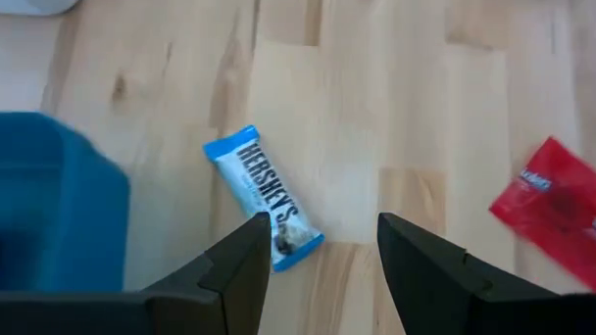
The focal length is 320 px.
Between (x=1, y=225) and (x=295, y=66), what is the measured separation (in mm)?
204

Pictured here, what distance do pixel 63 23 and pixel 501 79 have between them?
30.0 cm

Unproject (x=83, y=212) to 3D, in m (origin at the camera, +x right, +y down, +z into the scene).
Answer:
(-0.095, 0.020, 0.139)

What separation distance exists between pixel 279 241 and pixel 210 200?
1.99 inches

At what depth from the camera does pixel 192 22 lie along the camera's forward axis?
216 millimetres

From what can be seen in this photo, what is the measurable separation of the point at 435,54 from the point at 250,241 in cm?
20.0

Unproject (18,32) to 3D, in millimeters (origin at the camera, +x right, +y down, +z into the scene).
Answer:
(-186, -89, 209)

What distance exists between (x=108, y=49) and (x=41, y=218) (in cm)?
11.5

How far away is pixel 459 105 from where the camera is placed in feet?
0.696

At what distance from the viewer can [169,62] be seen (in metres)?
0.210

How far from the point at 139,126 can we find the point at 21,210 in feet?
0.276

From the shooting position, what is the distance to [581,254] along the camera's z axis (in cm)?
19.0

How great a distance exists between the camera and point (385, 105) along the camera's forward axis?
0.210 meters

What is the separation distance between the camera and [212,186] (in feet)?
0.641

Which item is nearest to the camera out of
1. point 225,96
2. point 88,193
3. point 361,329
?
point 88,193

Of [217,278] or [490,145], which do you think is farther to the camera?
[490,145]

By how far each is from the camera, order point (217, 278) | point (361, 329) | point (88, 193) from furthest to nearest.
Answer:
1. point (361, 329)
2. point (88, 193)
3. point (217, 278)

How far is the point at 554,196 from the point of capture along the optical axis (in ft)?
0.636

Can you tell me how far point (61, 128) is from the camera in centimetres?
13.1

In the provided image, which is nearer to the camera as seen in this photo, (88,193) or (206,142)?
(88,193)

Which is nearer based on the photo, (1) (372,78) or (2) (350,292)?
(2) (350,292)

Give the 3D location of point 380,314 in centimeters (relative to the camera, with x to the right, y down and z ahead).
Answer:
(4.9, 8.7, 18.6)

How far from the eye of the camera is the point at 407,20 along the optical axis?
0.223m
